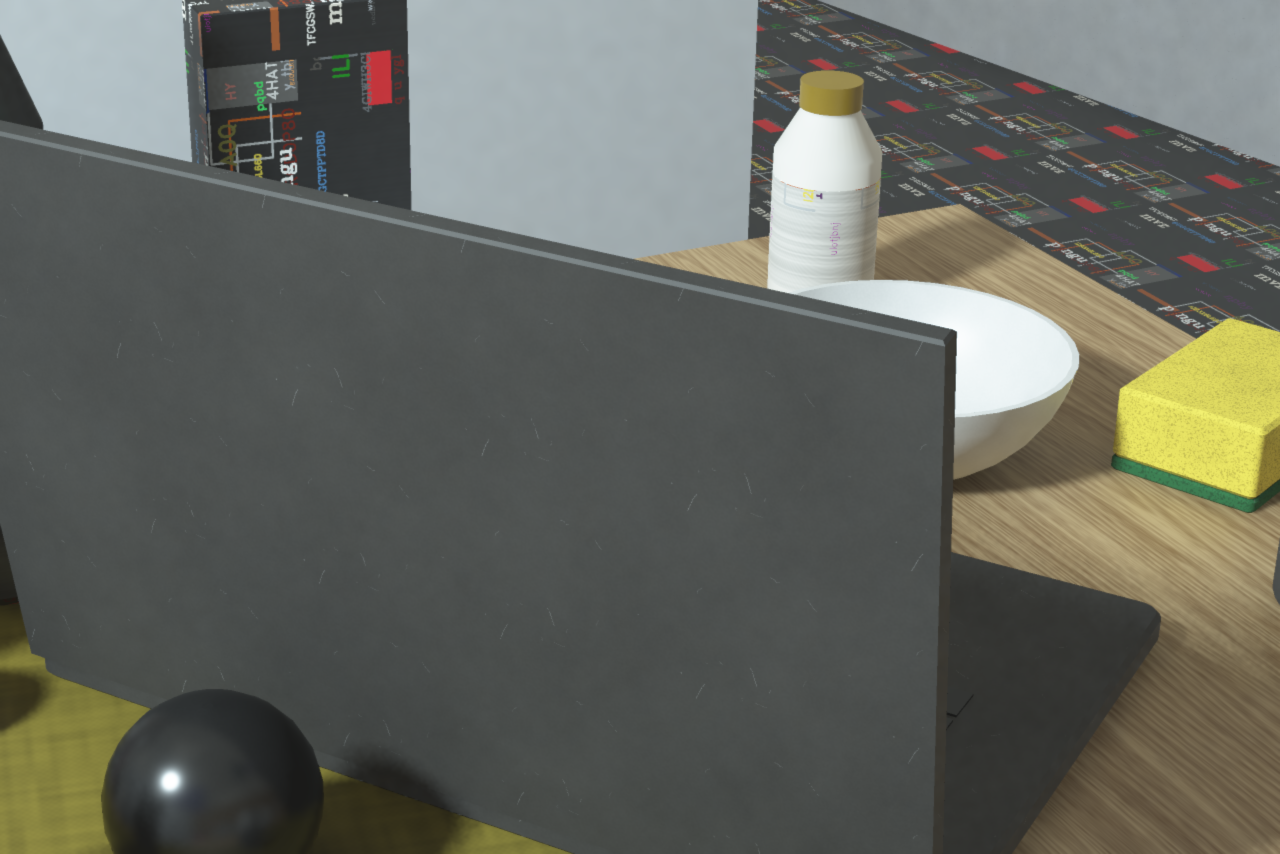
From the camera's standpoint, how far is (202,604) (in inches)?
30.84

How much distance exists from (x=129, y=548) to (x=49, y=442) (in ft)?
0.143

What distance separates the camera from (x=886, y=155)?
415.5 cm

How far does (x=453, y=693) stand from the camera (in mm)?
745

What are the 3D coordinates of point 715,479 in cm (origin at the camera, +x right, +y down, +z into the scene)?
(2.1, 1.4, 64.6)

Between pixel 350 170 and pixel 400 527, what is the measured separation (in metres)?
0.411

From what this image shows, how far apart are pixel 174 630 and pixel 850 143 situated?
46.3 cm

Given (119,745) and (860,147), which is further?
(860,147)

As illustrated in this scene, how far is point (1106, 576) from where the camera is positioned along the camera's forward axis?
93.6 centimetres

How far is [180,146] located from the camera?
1.363 metres

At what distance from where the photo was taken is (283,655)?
77.6 cm

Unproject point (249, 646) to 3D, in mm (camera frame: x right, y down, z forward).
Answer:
(-128, 72, 783)

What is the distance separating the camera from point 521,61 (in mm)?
1441

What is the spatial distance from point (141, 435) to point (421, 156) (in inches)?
27.65

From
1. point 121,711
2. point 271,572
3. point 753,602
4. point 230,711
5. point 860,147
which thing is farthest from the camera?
point 860,147

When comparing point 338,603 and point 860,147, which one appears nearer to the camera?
point 338,603

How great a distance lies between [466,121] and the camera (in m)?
1.441
